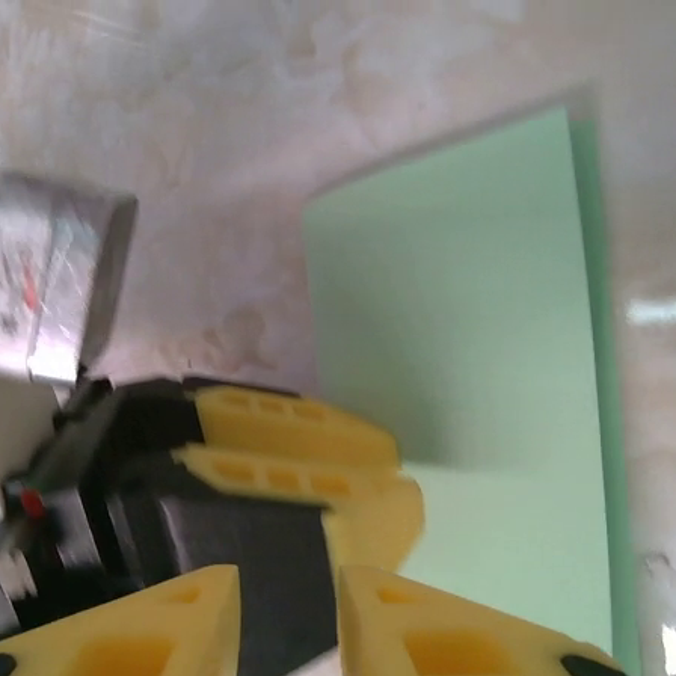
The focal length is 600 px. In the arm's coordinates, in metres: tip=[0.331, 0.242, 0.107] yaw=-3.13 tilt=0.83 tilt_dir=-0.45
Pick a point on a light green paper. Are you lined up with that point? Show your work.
Light green paper: pixel (445, 257)
Spot straight below the gripper: (536, 468)
Offset right in the picture ≈ -0.028 m
Offset up in the picture ≈ 0.057 m
Picture right, in the arm's axes = (cos(yaw), sin(yaw)) = (cos(-3.13), sin(-3.13)) = (-1.000, -0.012)
Picture up, in the arm's axes = (-sin(yaw), cos(yaw)) = (0.012, -1.000)
Move = offset right * picture right + offset up * picture up = -0.028 * (-1.000, -0.012) + 0.057 * (0.012, -1.000) = (0.029, -0.057) m
Target = tip + move = (0.331, 0.242) + (0.029, -0.057) = (0.360, 0.185) m
Length of the move = sqrt(0.029^2 + (-0.057)^2) = 0.064 m
Lined up (within 0.02 m)? 0.064 >= 0.02, so no
